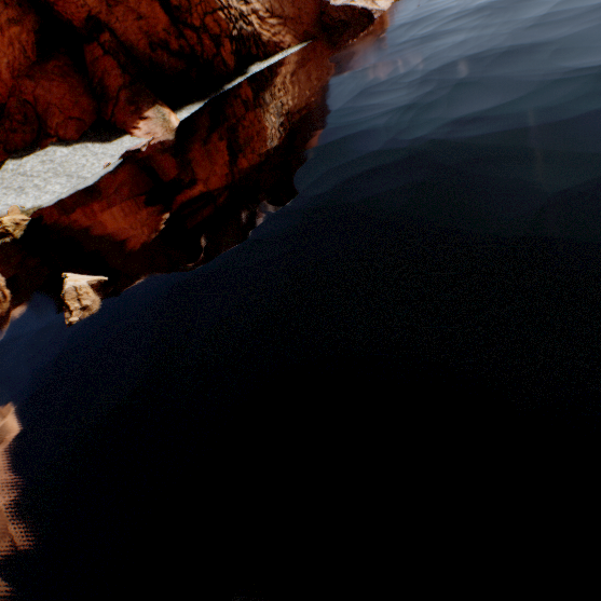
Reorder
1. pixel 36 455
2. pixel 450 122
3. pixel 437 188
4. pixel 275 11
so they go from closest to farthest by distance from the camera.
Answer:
pixel 36 455 < pixel 437 188 < pixel 450 122 < pixel 275 11

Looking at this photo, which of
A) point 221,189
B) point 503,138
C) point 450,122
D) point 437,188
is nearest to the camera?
point 437,188

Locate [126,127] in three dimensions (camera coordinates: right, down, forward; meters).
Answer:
(-14.36, -14.26, 27.38)

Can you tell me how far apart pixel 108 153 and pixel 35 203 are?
6.44 m

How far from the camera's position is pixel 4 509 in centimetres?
824

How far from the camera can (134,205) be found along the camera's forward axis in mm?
18688

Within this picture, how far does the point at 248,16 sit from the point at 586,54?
2891 centimetres

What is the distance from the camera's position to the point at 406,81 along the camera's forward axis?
1923 cm

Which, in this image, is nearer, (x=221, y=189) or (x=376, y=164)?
(x=376, y=164)

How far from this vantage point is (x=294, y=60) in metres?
30.4

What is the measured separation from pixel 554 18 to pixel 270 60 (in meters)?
23.0

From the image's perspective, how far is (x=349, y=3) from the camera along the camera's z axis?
3225cm

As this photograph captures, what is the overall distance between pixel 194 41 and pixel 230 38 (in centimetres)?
320

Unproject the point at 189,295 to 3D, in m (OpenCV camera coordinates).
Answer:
(-3.89, -0.21, 11.85)

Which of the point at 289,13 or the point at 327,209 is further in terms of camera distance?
the point at 289,13

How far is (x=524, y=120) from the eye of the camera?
13188 mm

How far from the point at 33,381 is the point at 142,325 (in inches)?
154

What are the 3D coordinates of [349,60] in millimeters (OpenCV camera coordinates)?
(3562, -17923, 25325)

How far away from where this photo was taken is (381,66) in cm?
2228

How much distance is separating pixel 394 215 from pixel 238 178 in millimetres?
8896

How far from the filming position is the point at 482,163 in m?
12.1

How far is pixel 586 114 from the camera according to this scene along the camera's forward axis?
1232 centimetres
